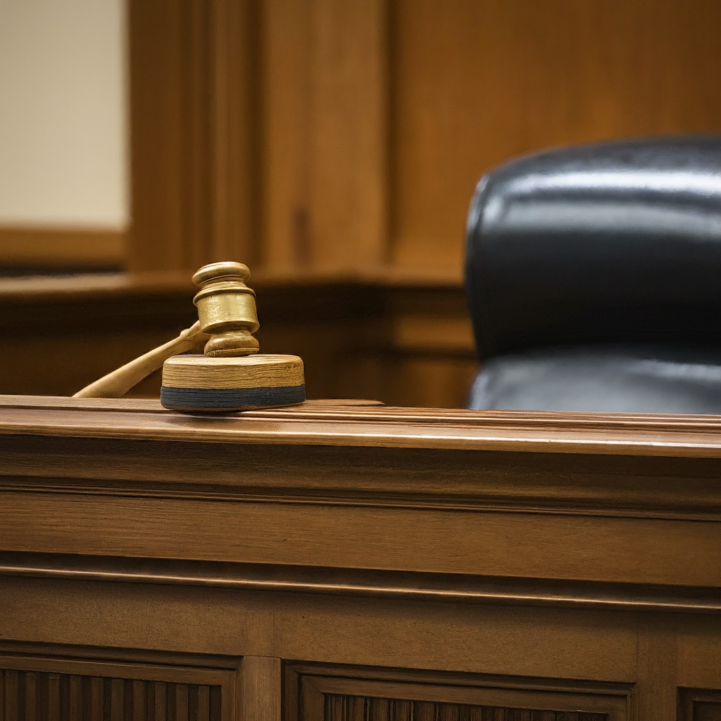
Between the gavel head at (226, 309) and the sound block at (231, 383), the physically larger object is the sound block.
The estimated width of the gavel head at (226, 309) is 43 millimeters.
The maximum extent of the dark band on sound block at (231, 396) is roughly 101 millimeters.
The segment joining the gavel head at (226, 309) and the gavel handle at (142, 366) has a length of 103 millimeters.
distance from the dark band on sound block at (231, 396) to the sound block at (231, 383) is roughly 10 millimeters
